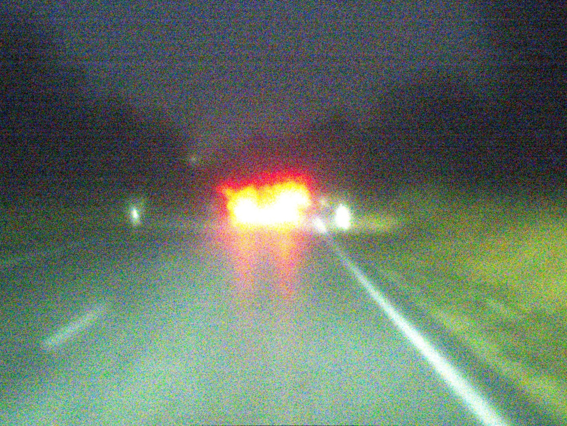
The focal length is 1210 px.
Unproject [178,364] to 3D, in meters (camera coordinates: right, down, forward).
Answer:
(-0.93, 1.33, 10.79)

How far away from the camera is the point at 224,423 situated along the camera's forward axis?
803 cm

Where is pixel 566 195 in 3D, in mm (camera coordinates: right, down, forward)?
(6874, -413, 29513)

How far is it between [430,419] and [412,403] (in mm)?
684

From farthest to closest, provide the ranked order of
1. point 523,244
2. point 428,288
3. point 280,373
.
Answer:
1. point 523,244
2. point 428,288
3. point 280,373

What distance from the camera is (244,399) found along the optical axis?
28.9 feet

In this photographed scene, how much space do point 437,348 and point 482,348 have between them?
1.51 feet

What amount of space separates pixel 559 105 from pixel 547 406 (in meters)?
22.4

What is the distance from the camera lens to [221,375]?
10.2 meters

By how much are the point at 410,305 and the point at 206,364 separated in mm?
6399

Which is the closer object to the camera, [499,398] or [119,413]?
[119,413]

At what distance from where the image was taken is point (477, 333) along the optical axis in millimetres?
13385

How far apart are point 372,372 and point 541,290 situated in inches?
429

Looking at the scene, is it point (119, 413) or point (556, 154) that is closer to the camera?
point (119, 413)

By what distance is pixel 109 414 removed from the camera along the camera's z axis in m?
8.30

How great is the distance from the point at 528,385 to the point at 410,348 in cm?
258

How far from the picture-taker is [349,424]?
7.95 metres

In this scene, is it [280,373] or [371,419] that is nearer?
[371,419]

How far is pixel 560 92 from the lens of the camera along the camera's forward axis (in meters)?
29.1

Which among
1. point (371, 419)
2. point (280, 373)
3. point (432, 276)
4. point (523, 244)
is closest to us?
point (371, 419)

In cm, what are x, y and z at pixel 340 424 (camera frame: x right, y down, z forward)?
(37, 137, 795)

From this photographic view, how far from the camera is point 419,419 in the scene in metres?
8.25

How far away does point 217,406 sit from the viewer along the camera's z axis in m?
8.59
